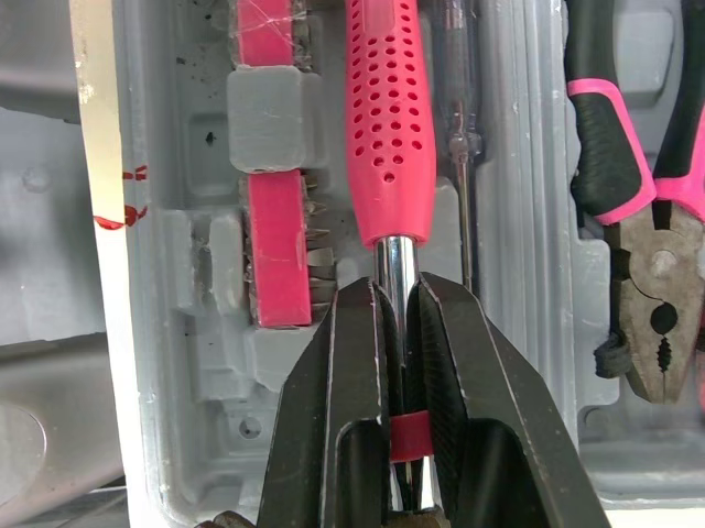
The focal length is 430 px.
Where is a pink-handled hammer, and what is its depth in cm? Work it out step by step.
Pixel: (388, 122)
Edges: (355, 214), (431, 210)
Apparent size = √((431 − 355)² + (214 − 210)²) = 76 px
Actual size ≈ 1.7 cm
Depth = focal length × actual size ÷ apparent size = 430 × 1.7 ÷ 76 = 9.6 cm
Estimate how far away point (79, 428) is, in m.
0.249
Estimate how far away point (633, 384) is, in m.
0.128
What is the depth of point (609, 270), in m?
0.125
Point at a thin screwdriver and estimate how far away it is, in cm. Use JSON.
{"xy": [457, 132], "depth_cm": 12.6}
